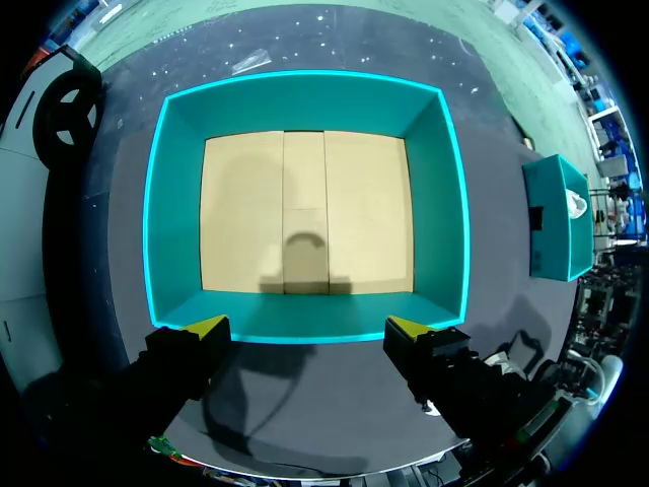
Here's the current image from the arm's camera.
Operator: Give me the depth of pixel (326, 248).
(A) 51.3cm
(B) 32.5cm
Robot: (B) 32.5cm
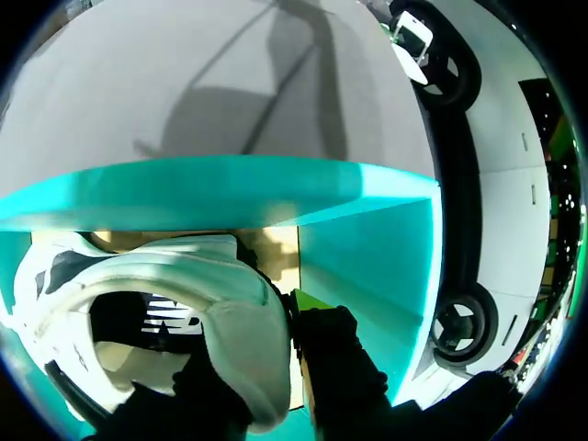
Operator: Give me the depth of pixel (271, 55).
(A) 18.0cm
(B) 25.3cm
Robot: (A) 18.0cm
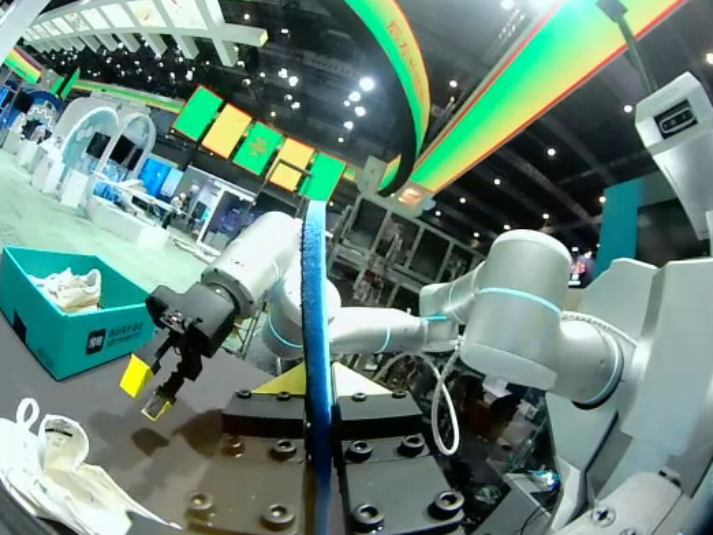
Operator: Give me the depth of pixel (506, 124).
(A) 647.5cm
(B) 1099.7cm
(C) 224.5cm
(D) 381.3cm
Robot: (D) 381.3cm
